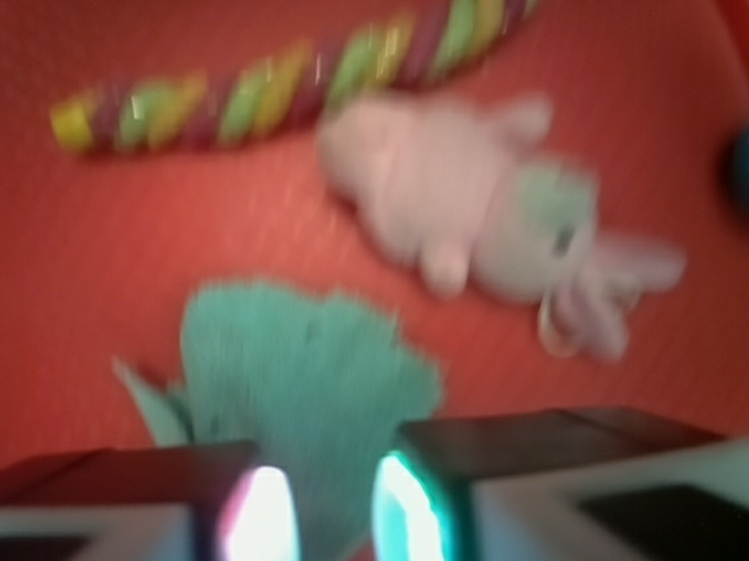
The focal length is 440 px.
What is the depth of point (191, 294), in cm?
13.9
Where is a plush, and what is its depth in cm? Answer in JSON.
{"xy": [459, 197], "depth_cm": 10.4}
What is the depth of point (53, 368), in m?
0.143
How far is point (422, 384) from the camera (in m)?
0.136
